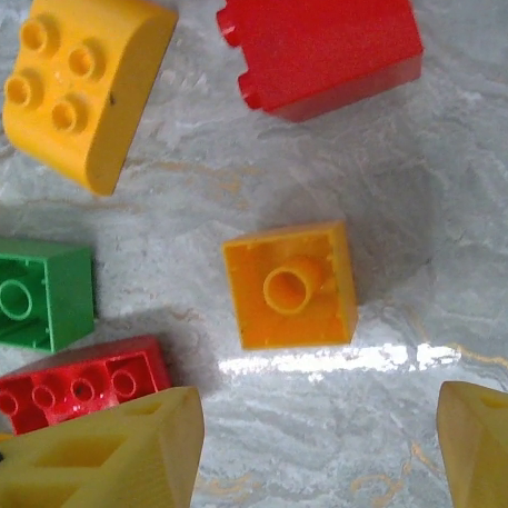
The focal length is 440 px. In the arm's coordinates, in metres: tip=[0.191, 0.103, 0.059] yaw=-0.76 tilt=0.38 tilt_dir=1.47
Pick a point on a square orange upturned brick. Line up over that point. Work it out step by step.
Square orange upturned brick: pixel (290, 285)
Where the gripper would land: (354, 331)
Error right in the picture: about -0.015 m
Error up in the picture: about 0.019 m
Picture right, in the arm's axes = (cos(yaw), sin(yaw)) = (cos(-0.76), sin(-0.76)) = (0.725, -0.689)
Picture up, in the arm's axes = (-sin(yaw), cos(yaw)) = (0.689, 0.725)
Move = error right * picture right + error up * picture up = -0.015 * (0.725, -0.689) + 0.019 * (0.689, 0.725) = (0.002, 0.024) m
Goal = tip + move = (0.191, 0.103) + (0.002, 0.024) = (0.193, 0.127) m
Length of the move = sqrt(0.002^2 + 0.024^2) = 0.024 m
Lined up before the move (within 0.02 m)? 0.024 >= 0.02, so no
